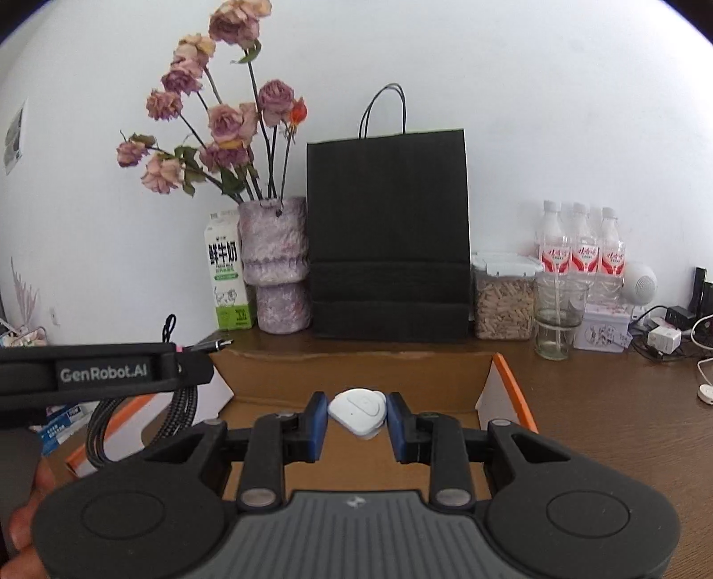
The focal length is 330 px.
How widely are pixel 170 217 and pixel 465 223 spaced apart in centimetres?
67.4

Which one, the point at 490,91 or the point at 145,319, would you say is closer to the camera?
the point at 490,91

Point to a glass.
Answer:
(557, 321)

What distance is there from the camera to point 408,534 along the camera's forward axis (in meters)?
0.05

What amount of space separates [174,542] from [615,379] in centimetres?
48.6

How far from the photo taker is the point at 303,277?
556 millimetres

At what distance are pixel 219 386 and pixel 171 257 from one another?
54.0cm

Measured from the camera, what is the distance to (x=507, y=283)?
459mm

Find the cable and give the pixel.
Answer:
(97, 435)

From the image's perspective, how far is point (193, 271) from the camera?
728mm

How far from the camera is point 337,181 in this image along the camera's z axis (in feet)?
1.57

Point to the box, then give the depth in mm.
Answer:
(357, 370), 336 mm

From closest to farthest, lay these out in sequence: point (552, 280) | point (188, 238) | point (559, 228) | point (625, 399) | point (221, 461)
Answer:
point (221, 461)
point (625, 399)
point (552, 280)
point (559, 228)
point (188, 238)

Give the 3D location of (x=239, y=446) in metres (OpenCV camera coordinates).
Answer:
(-0.034, 0.036, 0.087)

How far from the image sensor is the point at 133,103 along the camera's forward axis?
23.81 inches

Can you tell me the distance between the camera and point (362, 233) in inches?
19.38

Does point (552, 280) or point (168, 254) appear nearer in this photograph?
point (552, 280)

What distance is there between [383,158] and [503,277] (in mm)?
251

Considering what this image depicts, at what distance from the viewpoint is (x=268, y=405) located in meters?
0.36

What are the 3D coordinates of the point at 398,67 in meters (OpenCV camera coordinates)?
(0.074, -0.462, 0.468)
